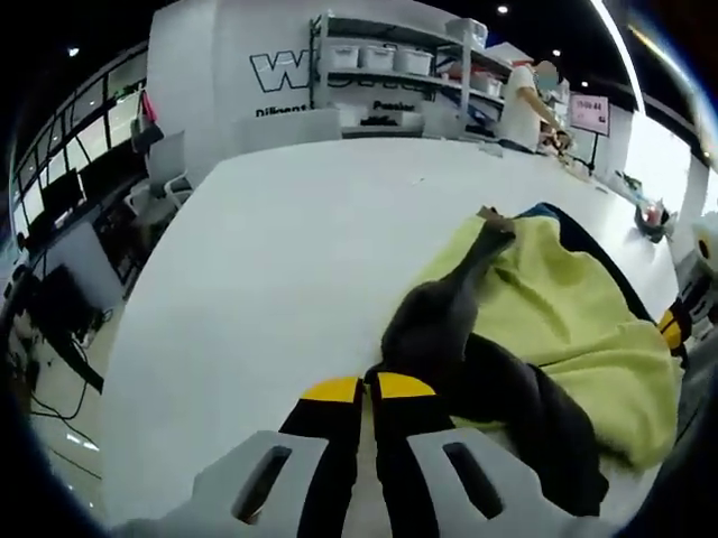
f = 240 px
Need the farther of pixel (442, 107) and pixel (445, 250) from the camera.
Of pixel (442, 107) and pixel (445, 250), the camera is farther from pixel (442, 107).
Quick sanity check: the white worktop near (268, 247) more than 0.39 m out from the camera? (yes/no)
No.
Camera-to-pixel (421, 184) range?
Relative to the camera, pixel (421, 184) sits at a depth of 0.41 m.
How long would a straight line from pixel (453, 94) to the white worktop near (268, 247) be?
The white worktop near (268, 247) lies at a distance from pixel (453, 94) of about 3.36 m.
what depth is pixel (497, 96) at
Measured from the camera, pixel (497, 96) is 2.04 m away.
